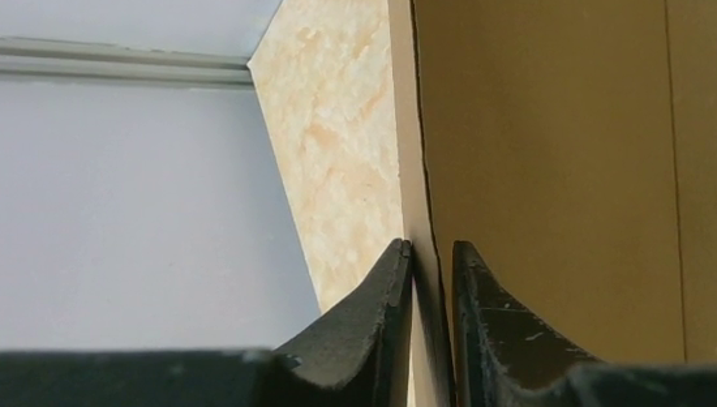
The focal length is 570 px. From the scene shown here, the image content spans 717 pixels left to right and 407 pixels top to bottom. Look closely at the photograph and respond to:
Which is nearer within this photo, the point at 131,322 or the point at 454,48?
the point at 454,48

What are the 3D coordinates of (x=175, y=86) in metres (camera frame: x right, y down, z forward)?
(-0.215, -0.139, 0.697)

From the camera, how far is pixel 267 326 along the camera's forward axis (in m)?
0.62

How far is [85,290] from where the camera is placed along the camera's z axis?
1.818 feet

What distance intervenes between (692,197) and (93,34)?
1.961 ft

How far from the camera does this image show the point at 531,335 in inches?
3.26

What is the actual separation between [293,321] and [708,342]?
17.41 inches

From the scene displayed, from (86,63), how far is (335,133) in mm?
298

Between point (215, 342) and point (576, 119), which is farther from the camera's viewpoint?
point (215, 342)

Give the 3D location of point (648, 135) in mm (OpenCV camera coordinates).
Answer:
(136, -32, 247)

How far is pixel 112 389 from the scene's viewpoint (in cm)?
3.5

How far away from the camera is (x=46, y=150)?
0.60 m

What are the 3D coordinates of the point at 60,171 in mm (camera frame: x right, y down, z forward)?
(-290, -32, 594)

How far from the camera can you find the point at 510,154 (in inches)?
7.44

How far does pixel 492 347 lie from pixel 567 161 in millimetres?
149

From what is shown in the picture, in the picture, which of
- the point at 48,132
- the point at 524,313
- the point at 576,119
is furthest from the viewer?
the point at 48,132

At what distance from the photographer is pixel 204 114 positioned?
0.70 m

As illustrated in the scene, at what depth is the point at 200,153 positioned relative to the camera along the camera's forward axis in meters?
0.67

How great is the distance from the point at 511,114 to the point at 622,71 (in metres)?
0.08

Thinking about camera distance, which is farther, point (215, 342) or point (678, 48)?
point (215, 342)

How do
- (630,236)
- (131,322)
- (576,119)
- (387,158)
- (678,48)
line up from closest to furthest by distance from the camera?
(576,119) < (630,236) < (678,48) < (387,158) < (131,322)

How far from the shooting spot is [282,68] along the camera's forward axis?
2.045ft

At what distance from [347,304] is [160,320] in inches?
20.29
